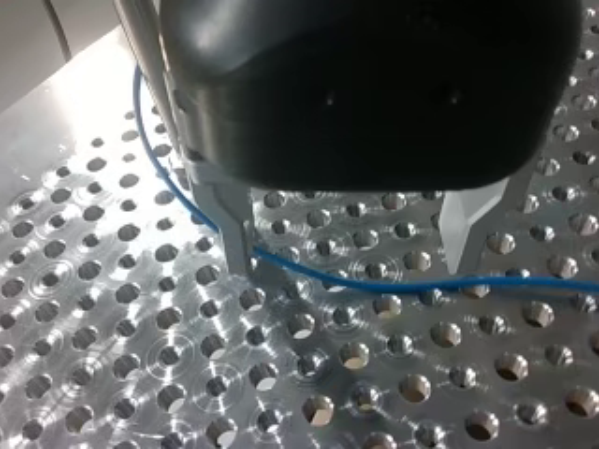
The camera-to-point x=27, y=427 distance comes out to 17.3 cm.
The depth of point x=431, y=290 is 18.2 cm.
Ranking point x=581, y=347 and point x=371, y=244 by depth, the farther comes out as point x=371, y=244.
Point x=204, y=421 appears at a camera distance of 16.6 cm.
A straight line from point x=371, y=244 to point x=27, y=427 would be 12.4 cm long.
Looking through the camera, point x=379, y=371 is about 16.7 cm away.
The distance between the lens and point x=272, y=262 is 19.8 cm.
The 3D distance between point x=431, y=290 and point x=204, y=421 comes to 8.1 cm.
